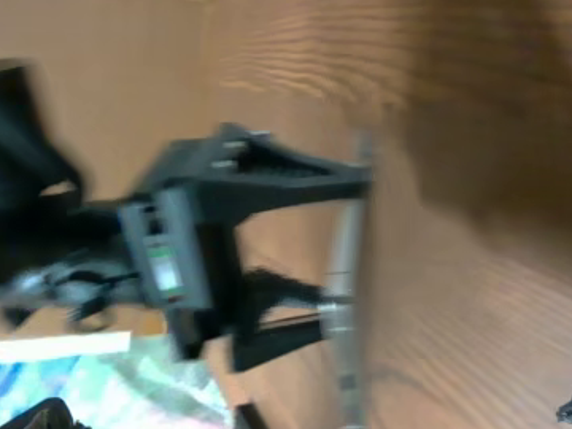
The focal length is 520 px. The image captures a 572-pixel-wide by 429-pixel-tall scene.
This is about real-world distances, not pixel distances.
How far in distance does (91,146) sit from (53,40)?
6.47 inches

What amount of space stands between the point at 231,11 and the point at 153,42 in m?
0.155

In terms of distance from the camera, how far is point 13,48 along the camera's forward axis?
0.780 metres

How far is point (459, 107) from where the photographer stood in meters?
0.317

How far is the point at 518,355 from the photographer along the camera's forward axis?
0.269 metres

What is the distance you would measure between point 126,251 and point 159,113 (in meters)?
0.675

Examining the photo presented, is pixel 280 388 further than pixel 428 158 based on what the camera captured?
Yes

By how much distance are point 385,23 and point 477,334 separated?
0.242 meters

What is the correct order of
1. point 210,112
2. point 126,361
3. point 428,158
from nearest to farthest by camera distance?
point 428,158 < point 210,112 < point 126,361

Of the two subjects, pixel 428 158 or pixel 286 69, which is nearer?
pixel 428 158

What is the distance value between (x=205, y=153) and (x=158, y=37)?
69.1 cm

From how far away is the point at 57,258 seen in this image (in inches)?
9.94

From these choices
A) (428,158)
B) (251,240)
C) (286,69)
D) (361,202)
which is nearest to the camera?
(361,202)

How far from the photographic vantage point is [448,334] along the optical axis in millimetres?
322

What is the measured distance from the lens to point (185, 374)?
3.498 feet

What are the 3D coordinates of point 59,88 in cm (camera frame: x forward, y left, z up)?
(81.4, 34.3, 19.2)

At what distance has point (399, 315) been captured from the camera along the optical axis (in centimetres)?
37.0

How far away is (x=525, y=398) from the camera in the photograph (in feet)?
0.867

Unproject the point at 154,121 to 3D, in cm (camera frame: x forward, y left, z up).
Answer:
(88.1, 21.6, 15.4)

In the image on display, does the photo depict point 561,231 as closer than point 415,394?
Yes

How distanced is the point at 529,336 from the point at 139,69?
29.61 inches

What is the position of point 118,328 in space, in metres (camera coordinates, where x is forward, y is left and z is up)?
(0.987, 0.315, -0.216)

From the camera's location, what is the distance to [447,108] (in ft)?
1.075
